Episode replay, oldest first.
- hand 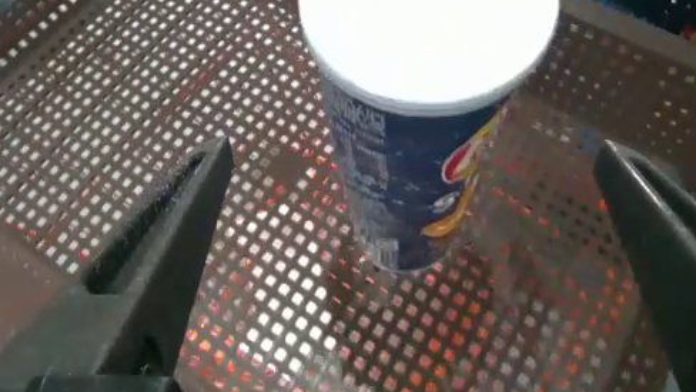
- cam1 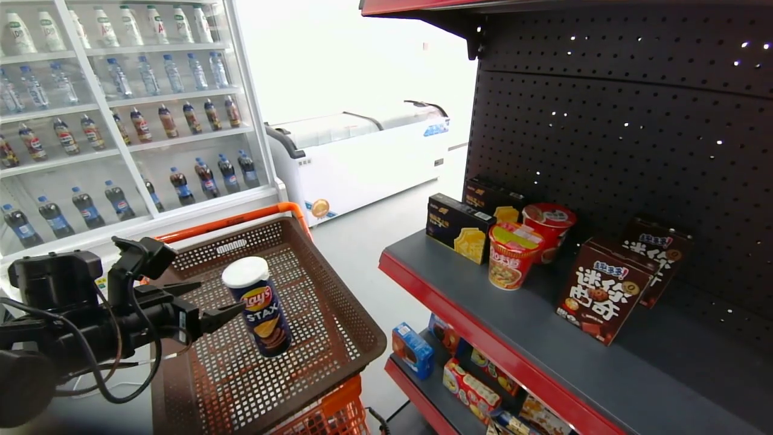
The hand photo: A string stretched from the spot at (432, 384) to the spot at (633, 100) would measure 0.227 metres.
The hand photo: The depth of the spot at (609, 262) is 0.302 metres.
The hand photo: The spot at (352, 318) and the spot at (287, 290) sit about 0.048 metres from each other.
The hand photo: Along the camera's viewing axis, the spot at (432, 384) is 0.293 metres out.
